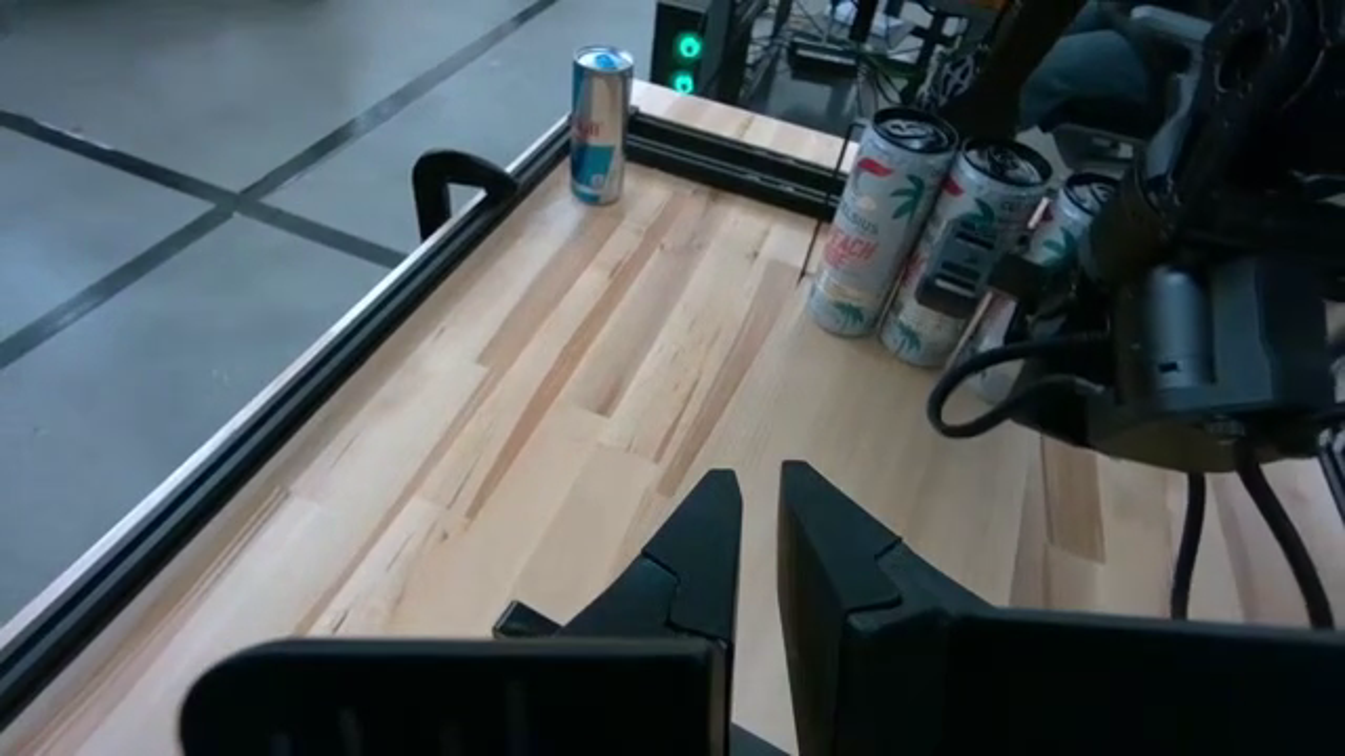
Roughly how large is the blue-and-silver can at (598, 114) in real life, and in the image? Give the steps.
True span ~ 14.2 cm
Edges: (590, 204), (605, 47)
Apparent span = sqrt((605 - 590)**2 + (204 - 47)**2) = 158 px
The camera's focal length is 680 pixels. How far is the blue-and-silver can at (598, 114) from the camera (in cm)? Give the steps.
Distance from the camera = focal length * true span / apparent span = 680 * 14.2 / 158 = 61.1 cm
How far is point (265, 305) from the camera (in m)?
1.695
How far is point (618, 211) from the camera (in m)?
0.674
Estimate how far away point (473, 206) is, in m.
0.622
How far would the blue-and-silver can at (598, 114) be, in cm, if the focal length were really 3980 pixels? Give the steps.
Distance from the camera = focal length * true span / apparent span = 3980 * 14.2 / 158 = 357.7 cm
